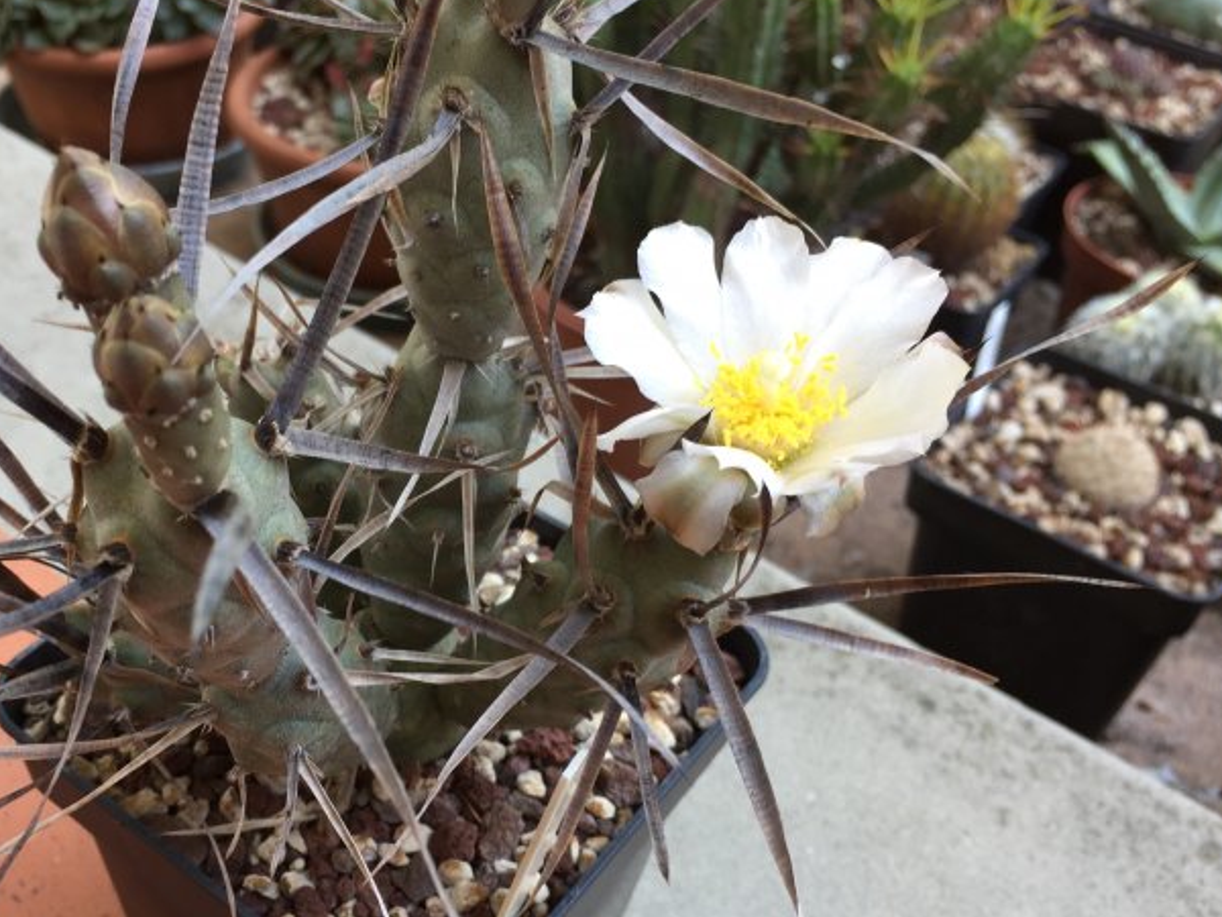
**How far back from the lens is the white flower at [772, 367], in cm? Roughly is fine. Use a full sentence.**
The white flower at [772, 367] has a depth from the camera of 29 cm.

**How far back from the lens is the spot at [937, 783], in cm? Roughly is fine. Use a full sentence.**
The spot at [937, 783] has a depth from the camera of 42 cm.

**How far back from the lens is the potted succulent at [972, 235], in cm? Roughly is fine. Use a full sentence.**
The potted succulent at [972, 235] has a depth from the camera of 62 cm.

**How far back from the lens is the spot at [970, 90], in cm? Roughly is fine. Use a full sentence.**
The spot at [970, 90] has a depth from the camera of 56 cm.

